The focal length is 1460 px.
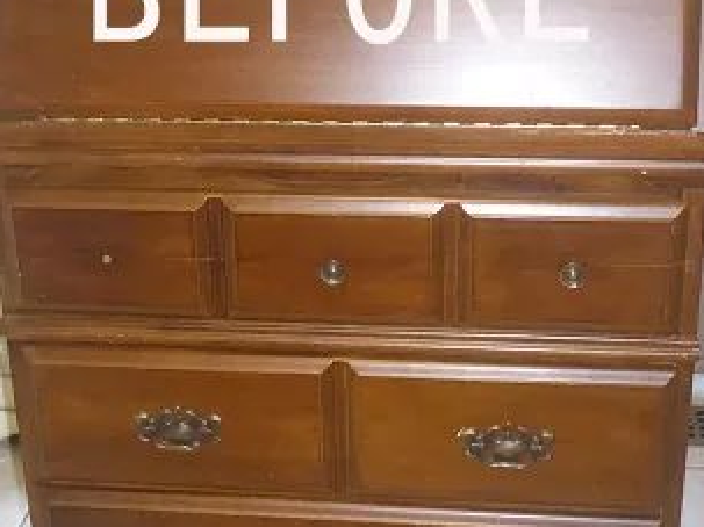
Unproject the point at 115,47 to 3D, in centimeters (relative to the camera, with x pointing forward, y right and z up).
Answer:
(169, -27, 25)

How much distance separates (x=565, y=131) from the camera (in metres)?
1.62

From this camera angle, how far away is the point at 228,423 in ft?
6.00

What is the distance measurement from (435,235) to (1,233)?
528 millimetres

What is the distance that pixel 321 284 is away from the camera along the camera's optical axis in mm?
1735

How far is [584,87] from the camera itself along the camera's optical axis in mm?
1618

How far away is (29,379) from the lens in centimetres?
184

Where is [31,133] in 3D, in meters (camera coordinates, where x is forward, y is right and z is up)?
(1.70, -0.38, 0.15)

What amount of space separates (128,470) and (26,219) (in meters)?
0.36

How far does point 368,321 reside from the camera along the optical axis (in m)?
1.75

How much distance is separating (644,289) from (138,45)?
0.65 metres

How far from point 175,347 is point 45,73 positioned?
370mm

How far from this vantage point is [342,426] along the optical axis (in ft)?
5.95

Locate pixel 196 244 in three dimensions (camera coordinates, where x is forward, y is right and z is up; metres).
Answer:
(1.74, -0.19, 0.02)

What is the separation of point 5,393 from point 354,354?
3.43ft

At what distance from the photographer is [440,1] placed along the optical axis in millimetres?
1635

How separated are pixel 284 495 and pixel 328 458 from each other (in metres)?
0.09

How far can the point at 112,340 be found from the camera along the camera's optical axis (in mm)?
1803
